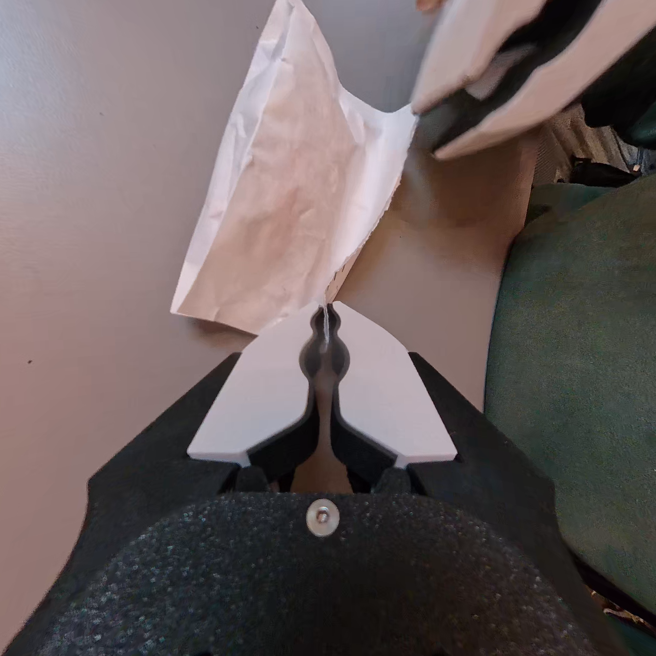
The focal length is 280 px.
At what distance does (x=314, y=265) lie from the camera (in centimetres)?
13.0

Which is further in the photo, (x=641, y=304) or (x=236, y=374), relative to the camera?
(x=641, y=304)

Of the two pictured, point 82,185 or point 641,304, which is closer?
point 82,185

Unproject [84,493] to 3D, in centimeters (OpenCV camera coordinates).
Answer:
(-8.5, 5.8, 9.6)

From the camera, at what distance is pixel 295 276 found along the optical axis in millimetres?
125

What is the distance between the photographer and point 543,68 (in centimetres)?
10.9

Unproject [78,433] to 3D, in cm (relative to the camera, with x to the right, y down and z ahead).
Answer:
(-8.6, 3.6, 9.5)

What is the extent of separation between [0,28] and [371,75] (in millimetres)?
159

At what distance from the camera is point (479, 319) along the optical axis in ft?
0.74

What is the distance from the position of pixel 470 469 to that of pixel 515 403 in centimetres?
18.9

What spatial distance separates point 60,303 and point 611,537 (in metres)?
0.30

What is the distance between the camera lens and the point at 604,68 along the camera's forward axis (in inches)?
4.59

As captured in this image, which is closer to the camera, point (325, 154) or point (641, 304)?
point (325, 154)

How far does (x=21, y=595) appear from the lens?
3.44 inches

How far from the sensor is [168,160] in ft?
0.36

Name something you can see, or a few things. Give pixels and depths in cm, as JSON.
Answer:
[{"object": "grey table", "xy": [89, 213], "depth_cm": 9.6}, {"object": "crumpled white paper bag", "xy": [294, 184], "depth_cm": 11.5}]

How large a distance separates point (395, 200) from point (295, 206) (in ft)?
0.28

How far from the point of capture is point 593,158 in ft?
7.82
